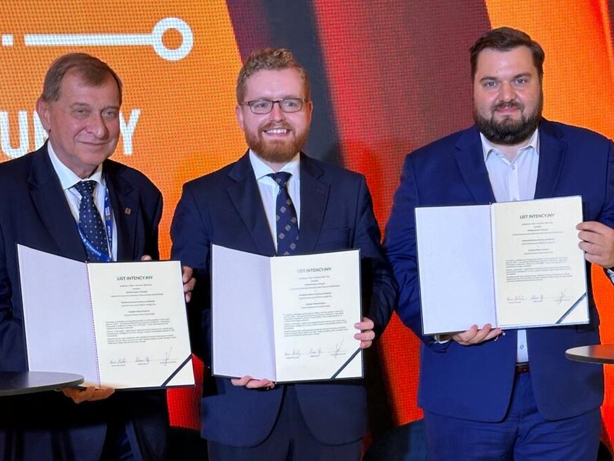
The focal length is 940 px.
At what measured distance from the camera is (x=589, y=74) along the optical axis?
15.0ft

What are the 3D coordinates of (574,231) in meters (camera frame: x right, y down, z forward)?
(0.82, 0.00, 2.85)

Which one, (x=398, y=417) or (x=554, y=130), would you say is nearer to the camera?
(x=554, y=130)

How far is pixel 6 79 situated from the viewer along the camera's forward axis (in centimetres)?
424

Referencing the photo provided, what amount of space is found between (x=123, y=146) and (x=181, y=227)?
56.4 inches

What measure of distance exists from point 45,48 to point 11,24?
0.58ft

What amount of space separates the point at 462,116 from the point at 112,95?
211 cm

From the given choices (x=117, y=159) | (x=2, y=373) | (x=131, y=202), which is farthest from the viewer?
(x=117, y=159)

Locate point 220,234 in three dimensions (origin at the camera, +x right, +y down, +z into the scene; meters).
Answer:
(-0.27, 0.01, 2.94)

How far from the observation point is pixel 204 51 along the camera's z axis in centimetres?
440

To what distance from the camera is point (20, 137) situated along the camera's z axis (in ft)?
14.0

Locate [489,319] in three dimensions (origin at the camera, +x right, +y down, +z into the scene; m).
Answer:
(0.56, 0.27, 2.89)

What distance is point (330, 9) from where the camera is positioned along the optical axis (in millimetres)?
4475

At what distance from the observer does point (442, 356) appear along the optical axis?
3.08 m

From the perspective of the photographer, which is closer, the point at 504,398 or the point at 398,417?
the point at 504,398

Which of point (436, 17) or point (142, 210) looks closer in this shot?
point (142, 210)

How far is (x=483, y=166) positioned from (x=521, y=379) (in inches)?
27.6

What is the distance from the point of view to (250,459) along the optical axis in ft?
9.32

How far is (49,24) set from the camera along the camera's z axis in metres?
4.27

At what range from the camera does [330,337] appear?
2810 millimetres

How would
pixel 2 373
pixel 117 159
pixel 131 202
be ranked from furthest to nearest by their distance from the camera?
pixel 117 159
pixel 131 202
pixel 2 373

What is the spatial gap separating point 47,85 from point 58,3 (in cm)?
149

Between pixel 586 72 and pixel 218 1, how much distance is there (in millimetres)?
1810
